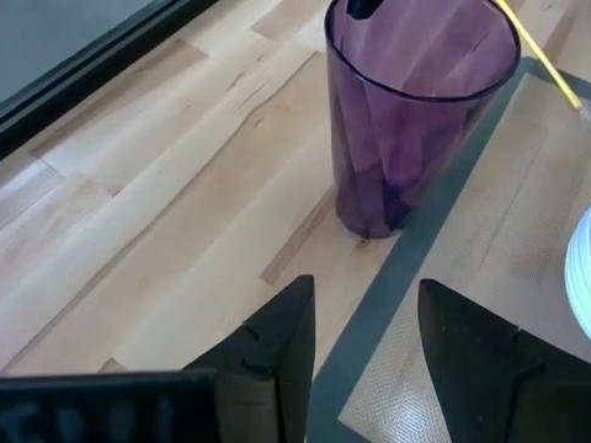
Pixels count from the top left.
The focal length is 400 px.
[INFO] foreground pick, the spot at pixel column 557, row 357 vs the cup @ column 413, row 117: spot at pixel column 557, row 357
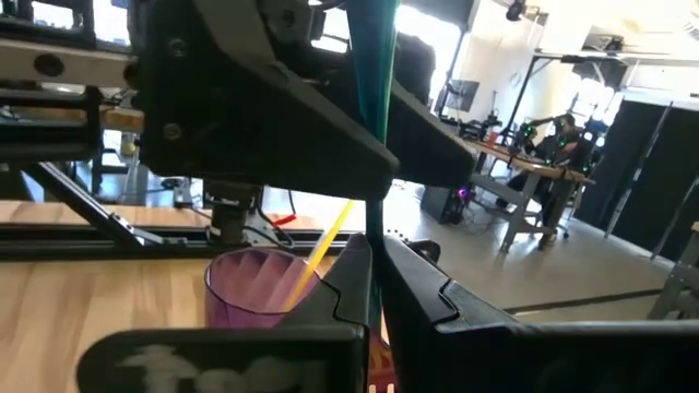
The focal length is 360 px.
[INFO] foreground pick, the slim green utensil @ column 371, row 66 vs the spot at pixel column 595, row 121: slim green utensil @ column 371, row 66
